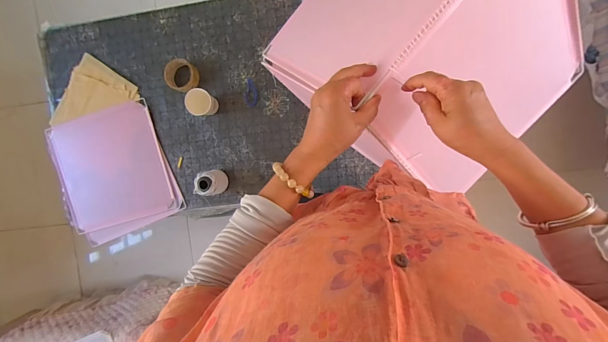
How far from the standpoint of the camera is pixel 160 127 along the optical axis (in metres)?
0.92

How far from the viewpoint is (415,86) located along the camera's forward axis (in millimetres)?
348

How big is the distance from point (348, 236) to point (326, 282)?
0.05m

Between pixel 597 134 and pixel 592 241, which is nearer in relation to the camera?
pixel 592 241

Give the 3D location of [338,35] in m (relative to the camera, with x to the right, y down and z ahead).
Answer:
(0.065, -0.255, 0.555)

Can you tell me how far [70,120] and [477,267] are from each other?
1.15m

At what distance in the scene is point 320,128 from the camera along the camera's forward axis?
34.8 centimetres

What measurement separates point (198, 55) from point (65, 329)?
3.693 ft

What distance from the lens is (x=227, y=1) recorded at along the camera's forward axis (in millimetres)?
875

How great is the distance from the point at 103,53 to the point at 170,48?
0.22m

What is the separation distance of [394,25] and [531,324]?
0.48 meters

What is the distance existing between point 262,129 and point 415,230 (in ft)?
2.32

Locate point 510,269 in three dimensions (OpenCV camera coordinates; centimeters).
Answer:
(12.5, 6.0, 17.8)

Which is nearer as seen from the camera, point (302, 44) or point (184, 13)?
point (302, 44)

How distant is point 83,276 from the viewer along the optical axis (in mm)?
1481

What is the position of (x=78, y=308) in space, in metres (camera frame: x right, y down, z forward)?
(-0.967, 0.591, 1.264)

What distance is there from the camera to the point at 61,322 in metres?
1.15

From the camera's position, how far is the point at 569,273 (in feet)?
0.98

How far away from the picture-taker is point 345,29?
552mm

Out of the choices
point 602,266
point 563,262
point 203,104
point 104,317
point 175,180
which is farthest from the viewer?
point 104,317

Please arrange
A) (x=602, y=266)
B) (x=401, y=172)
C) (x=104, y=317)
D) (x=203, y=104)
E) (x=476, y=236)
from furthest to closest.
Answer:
(x=104, y=317), (x=203, y=104), (x=401, y=172), (x=602, y=266), (x=476, y=236)

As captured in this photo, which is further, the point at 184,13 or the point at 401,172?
the point at 184,13

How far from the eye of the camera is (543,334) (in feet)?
0.50
